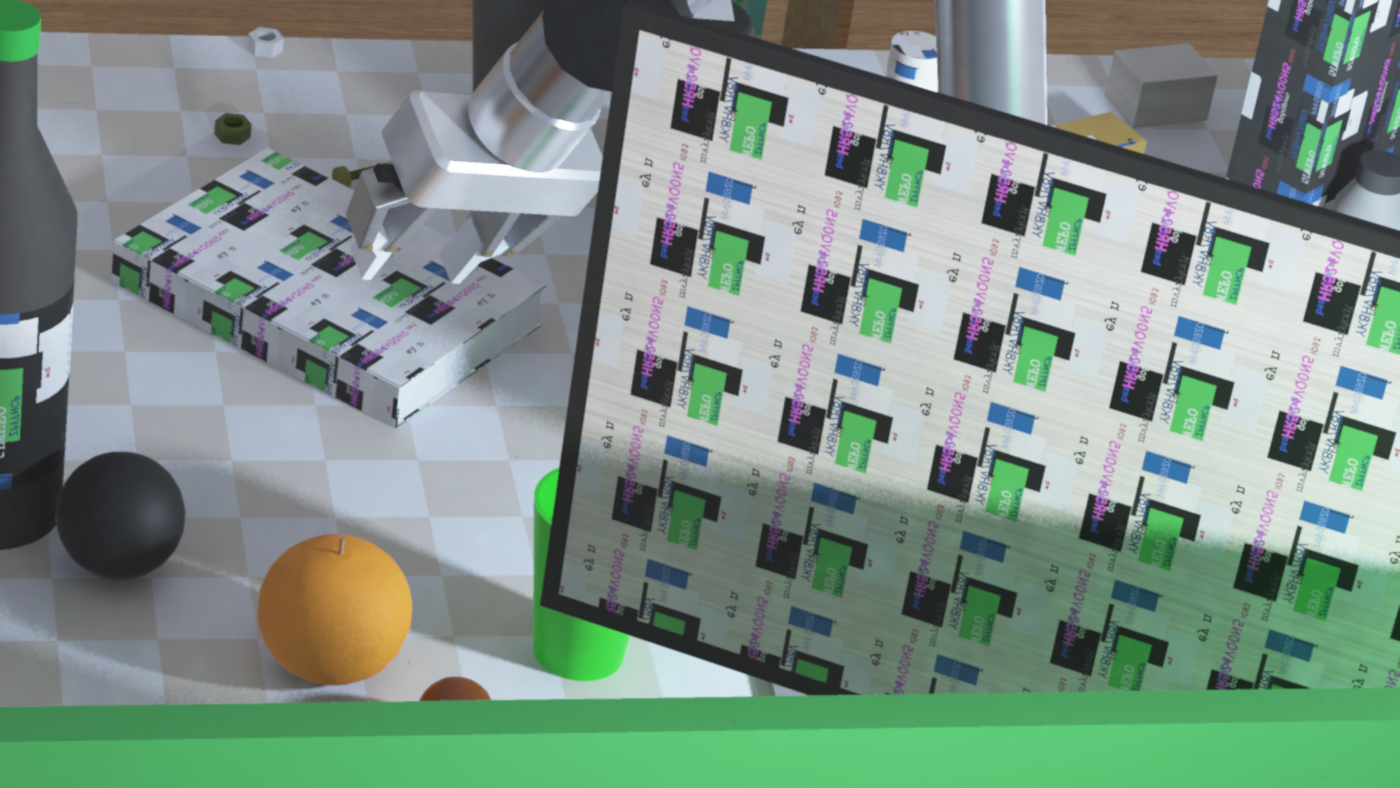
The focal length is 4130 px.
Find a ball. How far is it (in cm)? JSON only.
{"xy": [120, 515], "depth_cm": 210.5}
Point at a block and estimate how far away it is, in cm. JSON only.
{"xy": [1161, 85], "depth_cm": 265.0}
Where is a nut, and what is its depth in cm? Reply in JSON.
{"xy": [232, 129], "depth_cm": 249.9}
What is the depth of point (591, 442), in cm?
193.8
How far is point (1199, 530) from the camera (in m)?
1.845
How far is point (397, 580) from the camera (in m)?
2.080
